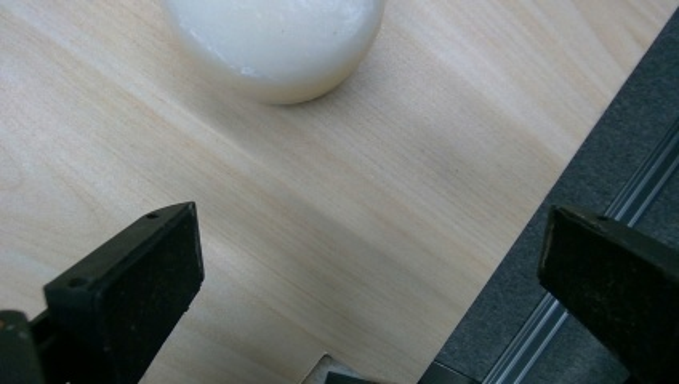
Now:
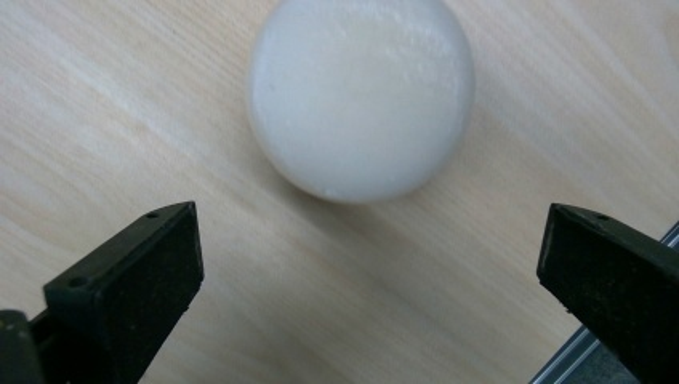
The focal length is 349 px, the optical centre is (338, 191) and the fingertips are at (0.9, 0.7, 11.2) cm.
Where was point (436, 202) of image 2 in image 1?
[364, 120]
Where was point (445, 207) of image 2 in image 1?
[375, 126]
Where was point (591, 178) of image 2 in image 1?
[509, 98]
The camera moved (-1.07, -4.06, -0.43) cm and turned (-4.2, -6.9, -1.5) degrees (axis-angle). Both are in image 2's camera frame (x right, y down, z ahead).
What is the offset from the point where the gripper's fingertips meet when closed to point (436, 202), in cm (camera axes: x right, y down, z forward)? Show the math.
Match in image 1: (364, 120)
Lens distortion: small
Without the rotation = (364, 120) rotated by (4.2, 6.9, 1.5) degrees = (410, 93)
Disparity in y = 93 - 202 = -109 px
Pixels from centre = 93 - 191 = -98 px
Depth = (focal length × move down - pixels from centre × move ahead) / disparity = (349 × (-4.06) - (-98) × (-0.43)) / (-109) = (-1416.94 - 42.14) / (-109) = -1459.08 / (-109) = 13.4 cm
Right of the camera = (x - centre x) × depth / focal length = (436 - 338) × 13.4 / 349 = 3.8 cm
Down from the camera = (y - centre y) × depth / focal length = (202 - 191) × 13.4 / 349 = 0.4 cm
From the fingertips = (right, down, depth) - fingertips = (3.8, 0.4, 13.4) - (0.9, 0.7, 11.2) = (2.9, -0.3, 2.2) cm
Between the fingers? no
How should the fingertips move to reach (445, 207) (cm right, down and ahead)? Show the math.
Match in image 1: (375, 126)
Lens distortion: small
Without the rotation = (375, 126) rotated by (4.2, 6.9, 1.5) degrees = (421, 99)
Disparity in y = 99 - 207 = -108 px
Pixels from centre = 99 - 191 = -92 px
Depth = (focal length × move down - pixels from centre × move ahead) / disparity = (349 × (-4.06) - (-92) × (-0.43)) / (-108) = (-1416.94 - 39.56) / (-108) = -1456.5 / (-108) = 13.5 cm
Right of the camera = (x - centre x) × depth / focal length = (445 - 338) × 13.5 / 349 = 4.1 cm
Down from the camera = (y - centre y) × depth / focal length = (207 - 191) × 13.5 / 349 = 0.6 cm
From the fingertips = (right, down, depth) - fingertips = (4.1, 0.6, 13.5) - (0.9, 0.7, 11.2) = (3.2, -0.1, 2.3) cm
Between the fingers? no
